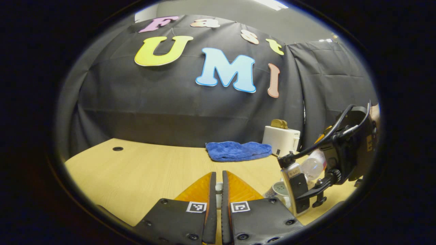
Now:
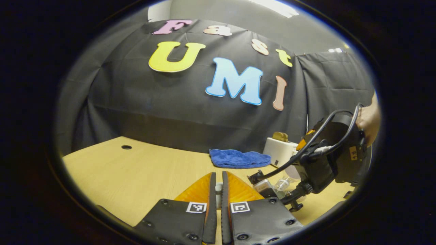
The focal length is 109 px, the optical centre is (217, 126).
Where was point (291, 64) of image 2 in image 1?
[282, 53]
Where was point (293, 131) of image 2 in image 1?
[291, 118]
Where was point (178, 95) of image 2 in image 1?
[167, 88]
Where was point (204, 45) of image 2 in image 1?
[192, 37]
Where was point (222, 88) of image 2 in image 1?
[214, 78]
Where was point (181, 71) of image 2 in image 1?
[168, 63]
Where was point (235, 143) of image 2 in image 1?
[231, 134]
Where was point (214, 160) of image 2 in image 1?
[211, 154]
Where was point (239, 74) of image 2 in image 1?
[230, 62]
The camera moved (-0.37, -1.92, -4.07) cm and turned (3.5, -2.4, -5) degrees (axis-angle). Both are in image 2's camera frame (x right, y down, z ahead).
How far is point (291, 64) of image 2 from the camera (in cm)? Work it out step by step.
In image 1: (282, 53)
Lens distortion: too large to triangulate
Estimated depth ≈ 85.2 cm
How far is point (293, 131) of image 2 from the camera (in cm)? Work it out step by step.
In image 1: (291, 118)
Lens distortion: too large to triangulate
Estimated depth ≈ 84.8 cm
